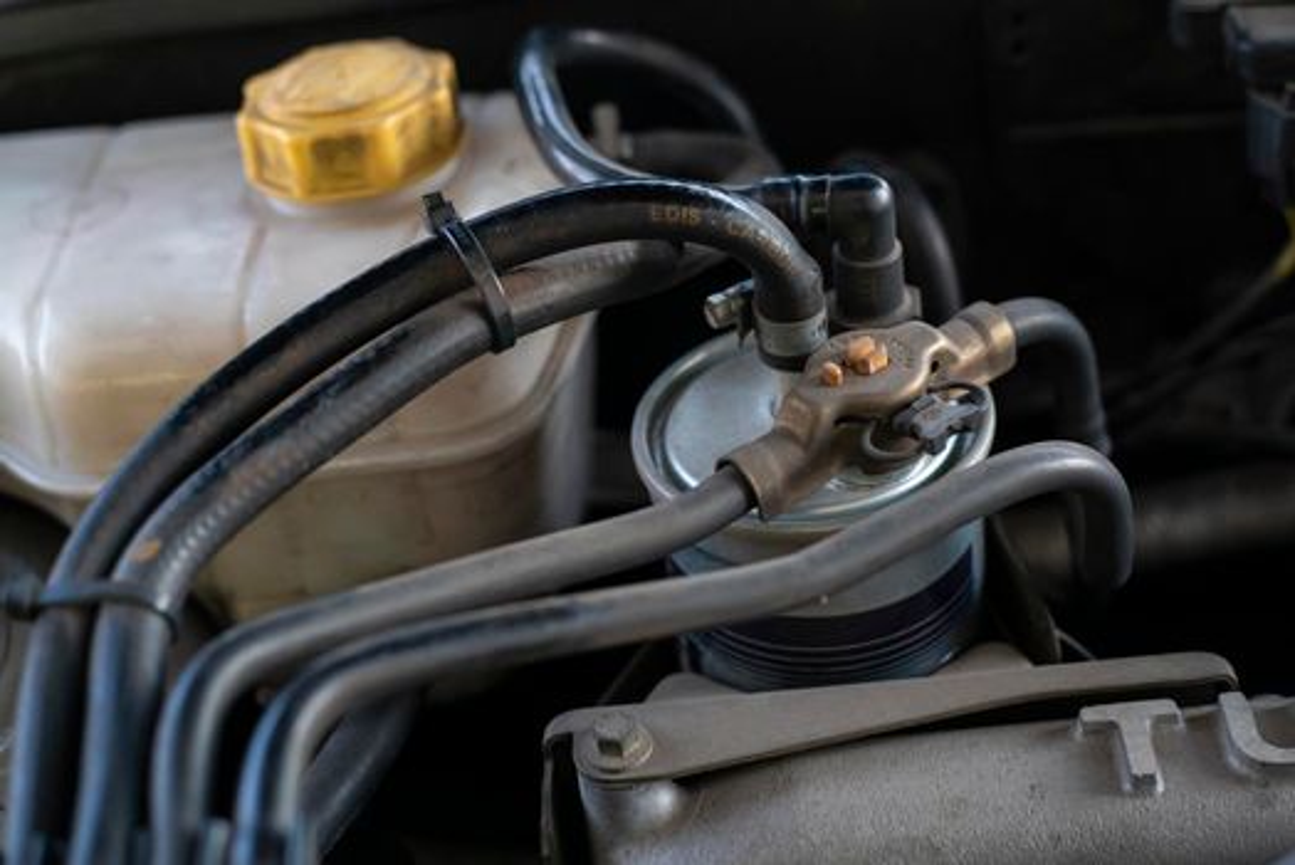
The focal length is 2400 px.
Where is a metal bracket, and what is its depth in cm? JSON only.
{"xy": [866, 713], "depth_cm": 54.0}
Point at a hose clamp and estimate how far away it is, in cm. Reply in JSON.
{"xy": [473, 268], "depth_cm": 53.7}
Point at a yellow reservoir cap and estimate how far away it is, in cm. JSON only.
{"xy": [349, 122], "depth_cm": 64.7}
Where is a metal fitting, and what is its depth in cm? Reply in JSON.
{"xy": [866, 396], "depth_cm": 53.3}
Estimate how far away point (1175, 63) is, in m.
0.745
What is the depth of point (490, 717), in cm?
68.0
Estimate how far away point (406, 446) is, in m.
0.607
